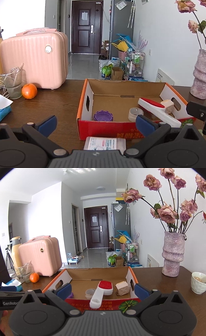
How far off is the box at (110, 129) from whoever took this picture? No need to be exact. Estimated at 0.26m.
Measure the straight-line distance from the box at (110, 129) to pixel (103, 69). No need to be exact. Roughly 2.34m in a straight line.
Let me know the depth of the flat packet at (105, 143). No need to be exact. Roughly 0.23m from the viewpoint.
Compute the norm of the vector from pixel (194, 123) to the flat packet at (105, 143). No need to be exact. Close to 0.34m.
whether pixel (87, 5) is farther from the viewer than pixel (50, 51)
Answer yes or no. yes
